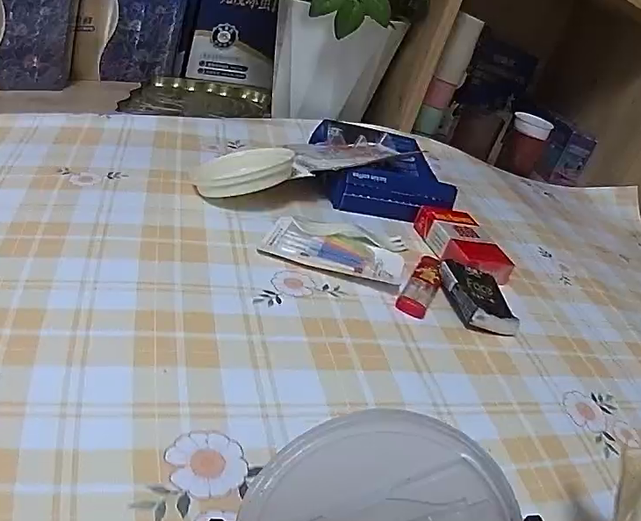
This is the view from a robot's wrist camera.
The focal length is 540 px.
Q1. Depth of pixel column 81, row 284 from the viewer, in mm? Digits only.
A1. 324

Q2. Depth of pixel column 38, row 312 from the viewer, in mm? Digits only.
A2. 294

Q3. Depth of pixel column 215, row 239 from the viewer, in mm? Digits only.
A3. 404

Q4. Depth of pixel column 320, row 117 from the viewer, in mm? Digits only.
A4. 719

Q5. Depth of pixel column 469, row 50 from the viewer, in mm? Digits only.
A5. 712

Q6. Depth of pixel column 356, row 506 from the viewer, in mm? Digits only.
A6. 116

